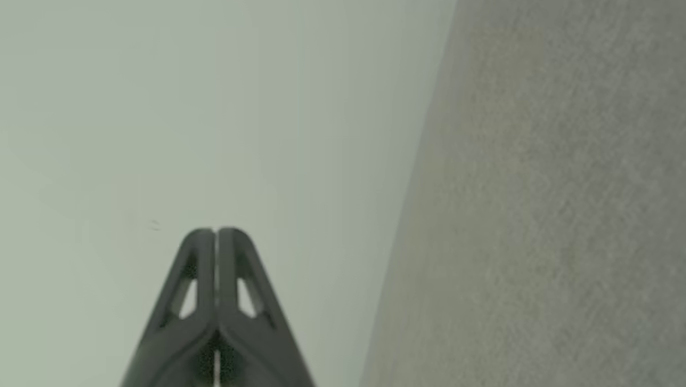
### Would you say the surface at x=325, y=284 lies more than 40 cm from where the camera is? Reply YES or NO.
YES

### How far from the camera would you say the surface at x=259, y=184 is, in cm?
63.7 cm

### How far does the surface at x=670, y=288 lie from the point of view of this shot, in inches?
7.6 in

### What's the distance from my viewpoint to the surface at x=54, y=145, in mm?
573 mm

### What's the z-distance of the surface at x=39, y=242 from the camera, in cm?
60.7 cm

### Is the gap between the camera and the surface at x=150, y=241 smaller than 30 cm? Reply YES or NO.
NO

